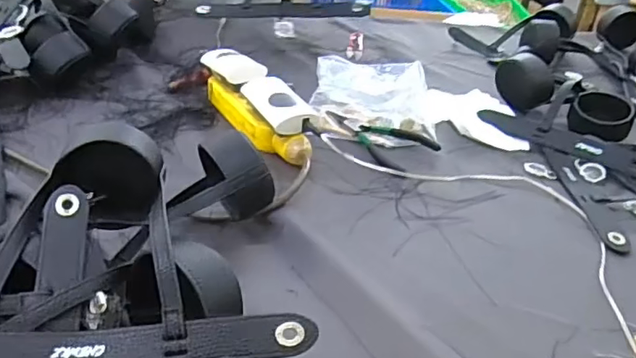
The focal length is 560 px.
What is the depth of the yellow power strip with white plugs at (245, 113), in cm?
67.0
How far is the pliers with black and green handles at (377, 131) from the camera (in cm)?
66.0
